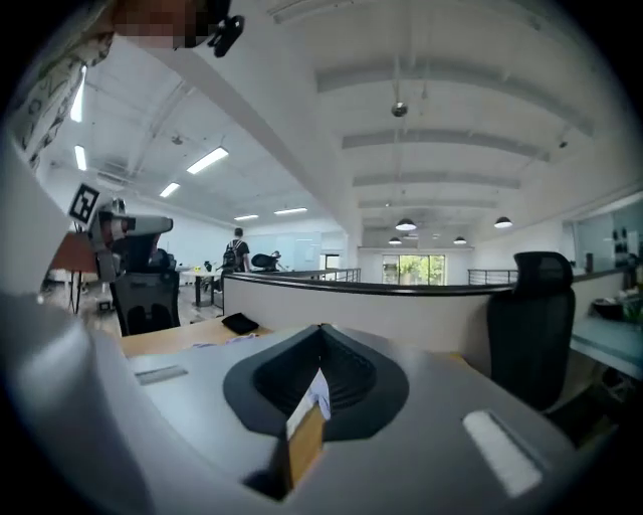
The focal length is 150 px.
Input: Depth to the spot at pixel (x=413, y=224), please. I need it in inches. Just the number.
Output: 137.9
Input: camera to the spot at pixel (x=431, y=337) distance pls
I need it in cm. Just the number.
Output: 47.3
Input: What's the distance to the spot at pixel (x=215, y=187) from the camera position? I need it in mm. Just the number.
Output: 4597
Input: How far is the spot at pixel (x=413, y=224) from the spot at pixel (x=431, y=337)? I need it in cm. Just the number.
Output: 373.0
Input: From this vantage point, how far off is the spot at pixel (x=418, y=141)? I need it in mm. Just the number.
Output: 2353
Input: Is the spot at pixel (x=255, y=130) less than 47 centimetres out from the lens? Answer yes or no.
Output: No
